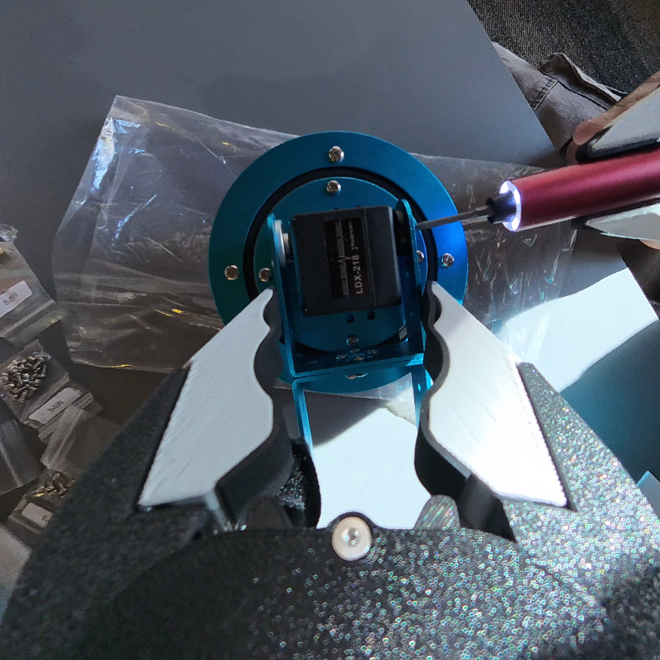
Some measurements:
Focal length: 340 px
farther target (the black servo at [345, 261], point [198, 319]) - point [198, 319]
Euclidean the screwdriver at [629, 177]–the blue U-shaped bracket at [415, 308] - 3.6 inches
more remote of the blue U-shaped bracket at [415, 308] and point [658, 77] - point [658, 77]
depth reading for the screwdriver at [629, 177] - 4.5 inches
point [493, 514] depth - 2.4 inches
